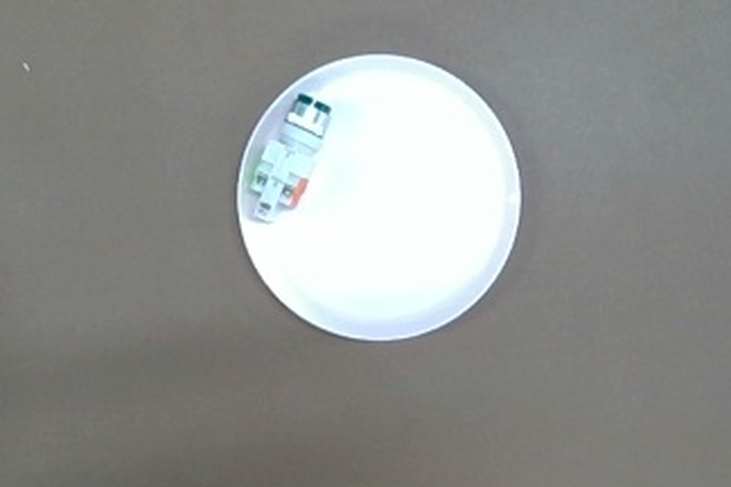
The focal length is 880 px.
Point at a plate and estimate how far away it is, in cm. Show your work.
Pixel: (395, 237)
Opposite edges: (379, 55), (379, 339)
Apparent span = 339 - 55 = 284 px
Physical span: about 18.6 cm
Distance from the camera = focal length * physical span / apparent span = 880 * 18.6 / 284 = 57.6 cm
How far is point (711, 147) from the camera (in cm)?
57.6
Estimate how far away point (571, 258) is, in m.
0.591
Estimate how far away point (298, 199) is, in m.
0.579
